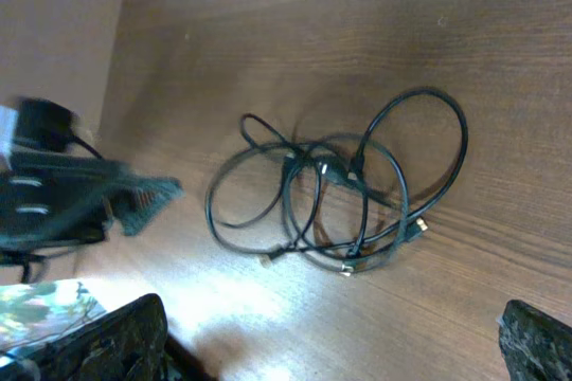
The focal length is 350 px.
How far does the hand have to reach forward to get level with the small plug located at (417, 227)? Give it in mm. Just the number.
234
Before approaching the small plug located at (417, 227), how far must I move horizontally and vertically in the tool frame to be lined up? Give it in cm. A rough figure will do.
right 8, down 11
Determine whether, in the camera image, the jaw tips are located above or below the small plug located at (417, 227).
below
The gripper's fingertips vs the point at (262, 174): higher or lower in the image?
lower
